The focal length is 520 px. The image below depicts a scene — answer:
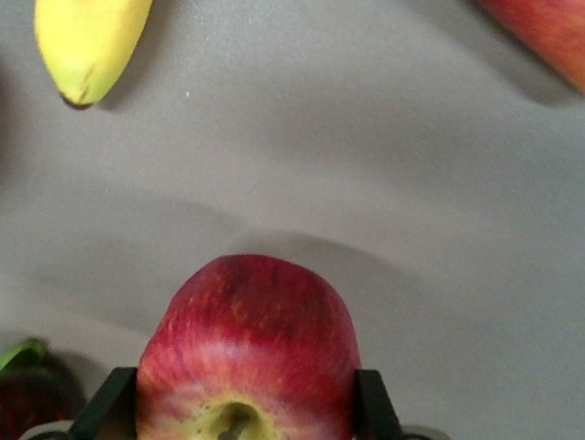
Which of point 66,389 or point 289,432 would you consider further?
point 66,389

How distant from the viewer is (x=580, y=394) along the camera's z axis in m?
0.235

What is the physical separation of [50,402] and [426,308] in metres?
0.163

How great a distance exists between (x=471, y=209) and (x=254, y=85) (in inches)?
3.91

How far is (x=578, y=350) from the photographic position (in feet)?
0.748

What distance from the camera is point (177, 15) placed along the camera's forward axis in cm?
19.4

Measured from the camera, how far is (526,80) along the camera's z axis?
194 mm

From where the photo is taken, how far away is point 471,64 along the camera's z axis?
193 mm

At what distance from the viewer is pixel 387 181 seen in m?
0.209

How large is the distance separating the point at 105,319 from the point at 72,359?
0.096 feet

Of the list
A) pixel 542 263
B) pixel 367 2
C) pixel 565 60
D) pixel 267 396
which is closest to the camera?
pixel 267 396

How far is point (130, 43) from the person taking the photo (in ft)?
0.588

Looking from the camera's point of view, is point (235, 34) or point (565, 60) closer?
point (565, 60)

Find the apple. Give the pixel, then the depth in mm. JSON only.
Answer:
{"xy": [243, 382], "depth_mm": 131}

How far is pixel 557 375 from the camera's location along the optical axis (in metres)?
0.233

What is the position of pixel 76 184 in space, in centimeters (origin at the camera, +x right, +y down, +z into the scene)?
(-9.1, -1.5, 21.7)

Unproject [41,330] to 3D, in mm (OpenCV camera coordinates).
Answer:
(-117, 51, 240)

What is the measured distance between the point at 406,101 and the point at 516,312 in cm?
10.2
